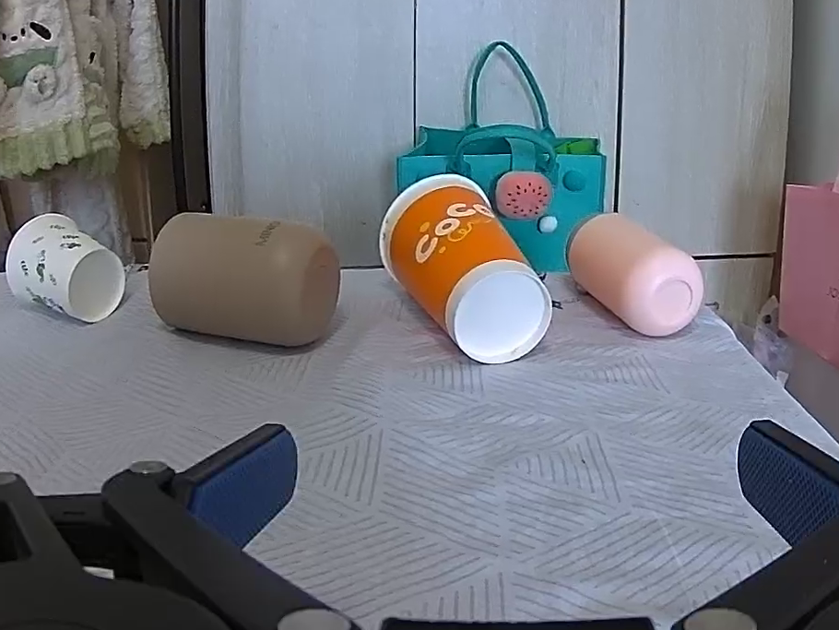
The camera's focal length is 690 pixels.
Considering only width, is the pink cup near (626, 266) narrow enough to pass between fingers opened to 29 mm? Yes or no? no
In the picture, is the pink cup near (626, 266) further left or further right than the tan cup near (237, 278)? right
In the camera's frame, what displacement brings the white cup near (57, 266) to where the orange cup near (442, 241) is? Give left/right, up/down and forward/back. A rough figure will do. 266 mm right, 14 mm up, 21 mm forward
Is the orange cup near (442, 241) narrow enough for a 30 mm grip? Yes or no? no
